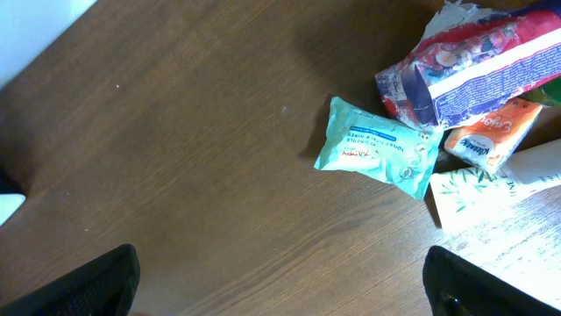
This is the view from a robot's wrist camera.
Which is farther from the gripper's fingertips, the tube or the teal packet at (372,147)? the tube
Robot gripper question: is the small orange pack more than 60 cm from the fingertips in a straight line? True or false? false
